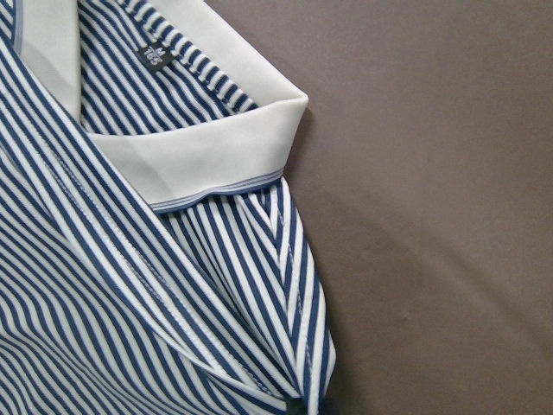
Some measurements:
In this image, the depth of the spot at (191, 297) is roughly 17.3 centimeters.
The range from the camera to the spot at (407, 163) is 19.3 centimeters.
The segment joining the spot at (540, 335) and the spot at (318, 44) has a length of 17.2 centimeters.
